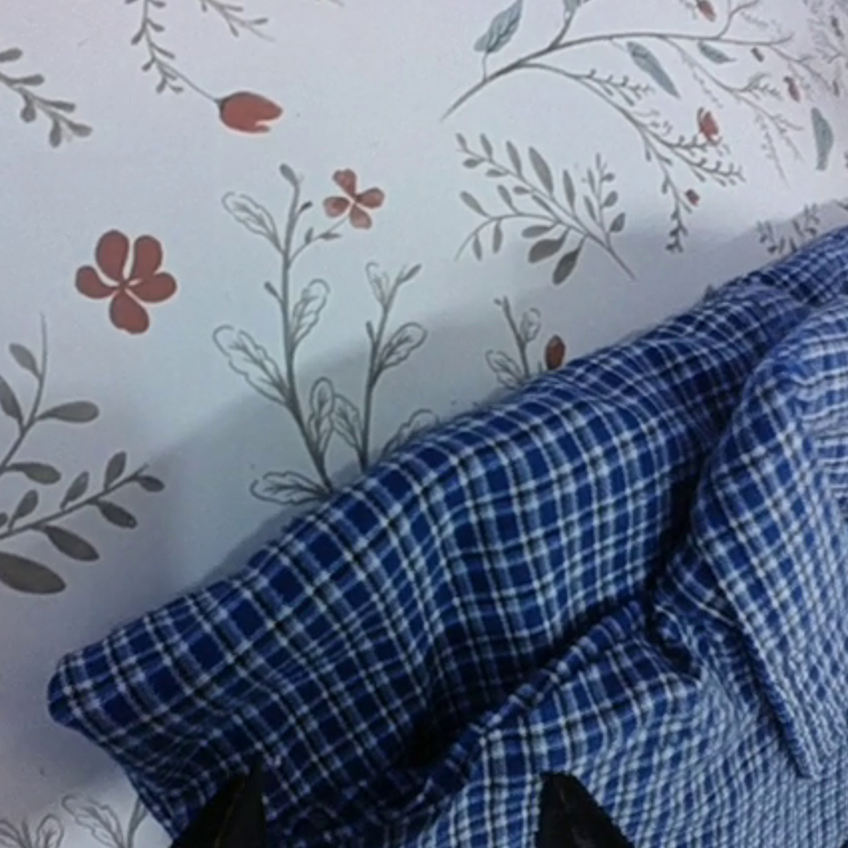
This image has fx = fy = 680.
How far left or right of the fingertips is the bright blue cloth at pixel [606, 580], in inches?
right: 1.5 inches
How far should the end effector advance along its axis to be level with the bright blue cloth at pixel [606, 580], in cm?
3.8 centimeters
